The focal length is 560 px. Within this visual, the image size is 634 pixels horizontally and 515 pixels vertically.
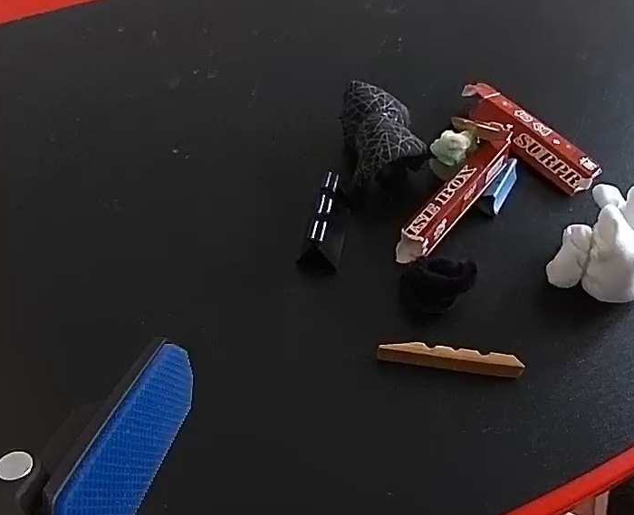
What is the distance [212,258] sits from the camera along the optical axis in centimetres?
26.3

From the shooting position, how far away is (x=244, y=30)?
14.68 inches

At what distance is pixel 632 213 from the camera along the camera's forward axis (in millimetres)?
227

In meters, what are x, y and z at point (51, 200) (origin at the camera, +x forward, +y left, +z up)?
(0.285, 0.150, 0.027)

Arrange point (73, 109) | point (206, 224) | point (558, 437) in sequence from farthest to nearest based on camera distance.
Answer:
1. point (73, 109)
2. point (206, 224)
3. point (558, 437)

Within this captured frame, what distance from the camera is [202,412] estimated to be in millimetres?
220

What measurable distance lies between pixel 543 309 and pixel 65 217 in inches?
9.71

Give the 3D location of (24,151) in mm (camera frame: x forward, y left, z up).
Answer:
(309, 185, 59)

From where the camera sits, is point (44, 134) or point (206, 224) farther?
point (44, 134)

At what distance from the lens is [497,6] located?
393 mm

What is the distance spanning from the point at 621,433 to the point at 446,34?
292 mm

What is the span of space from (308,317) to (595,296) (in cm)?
12.9

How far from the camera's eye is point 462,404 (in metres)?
0.217

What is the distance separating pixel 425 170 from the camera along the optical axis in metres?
0.292

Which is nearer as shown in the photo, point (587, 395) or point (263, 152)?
point (587, 395)

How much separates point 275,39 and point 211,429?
0.871 feet

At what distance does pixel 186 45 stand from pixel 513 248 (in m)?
0.260

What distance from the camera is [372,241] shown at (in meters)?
0.266

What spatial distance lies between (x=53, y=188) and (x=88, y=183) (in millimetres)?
22

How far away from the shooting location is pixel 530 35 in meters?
0.369

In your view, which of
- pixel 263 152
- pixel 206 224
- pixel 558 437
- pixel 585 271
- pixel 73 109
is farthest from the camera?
pixel 73 109

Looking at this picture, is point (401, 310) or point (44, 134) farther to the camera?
point (44, 134)

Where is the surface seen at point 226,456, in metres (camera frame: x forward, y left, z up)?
(0.209, 0.038, -0.078)
